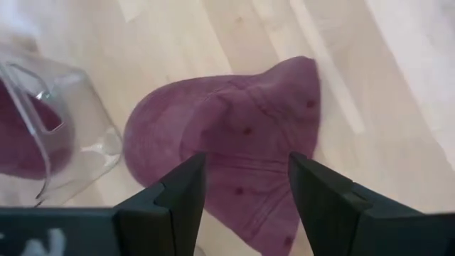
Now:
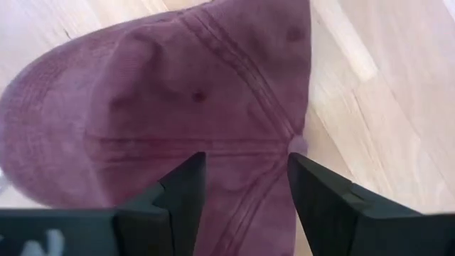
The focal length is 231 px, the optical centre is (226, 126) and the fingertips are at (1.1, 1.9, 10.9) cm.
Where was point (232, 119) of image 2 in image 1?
[266, 148]
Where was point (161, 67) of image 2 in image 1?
[230, 114]
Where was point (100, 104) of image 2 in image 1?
[193, 131]
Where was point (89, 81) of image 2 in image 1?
[185, 114]
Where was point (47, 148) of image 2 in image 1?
[155, 150]
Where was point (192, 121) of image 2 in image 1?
[239, 146]
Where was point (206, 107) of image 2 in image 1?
[251, 138]
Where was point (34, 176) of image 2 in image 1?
[143, 164]
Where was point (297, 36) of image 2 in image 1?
[312, 105]
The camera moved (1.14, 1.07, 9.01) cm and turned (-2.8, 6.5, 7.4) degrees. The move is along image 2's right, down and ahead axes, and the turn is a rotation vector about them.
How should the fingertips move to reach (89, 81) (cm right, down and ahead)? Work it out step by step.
Same point in image 1: (185, 114)
Lens distortion: small
Without the rotation = (185, 114) rotated by (2.8, -6.5, -7.4) degrees = (155, 109)
Disparity in x = 155 - 89 = 66 px
Pixels from centre = 155 - 226 = -71 px
Depth = (focal length * move right - pixels from centre * move ahead) / disparity = (231 * 1.14 - (-71) * 9.01) / 66 = (263.34 - (-639.71)) / 66 = 903.05 / 66 = 13.7 cm
Right of the camera = (x - centre x) * depth / focal length = (89 - 226) * 13.7 / 231 = -8.1 cm
Down from the camera = (y - centre y) * depth / focal length = (81 - 126) * 13.7 / 231 = -2.7 cm
From the fingertips = (right, down, depth) - fingertips = (-8.1, -2.7, 13.7) - (1.1, 1.9, 10.9) = (-9.2, -4.6, 2.8) cm
If I closed now, would that point be between the fingertips? no
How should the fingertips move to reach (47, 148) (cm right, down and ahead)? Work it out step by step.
Same point in image 1: (155, 150)
Lens distortion: small
Without the rotation = (155, 150) rotated by (2.8, -6.5, -7.4) degrees = (129, 150)
Disparity in x = 129 - 47 = 82 px
Pixels from centre = 129 - 226 = -97 px
Depth = (focal length * move right - pixels from centre * move ahead) / disparity = (231 * 1.14 - (-97) * 9.01) / 82 = (263.34 - (-873.97)) / 82 = 1137.31 / 82 = 13.9 cm
Right of the camera: about -11.0 cm
Down from the camera: about 1.3 cm
From the fingertips = (right, down, depth) - fingertips = (-11.0, 1.3, 13.9) - (1.1, 1.9, 10.9) = (-12.1, -0.6, 3.0) cm
If I closed now, would that point be between the fingertips? no
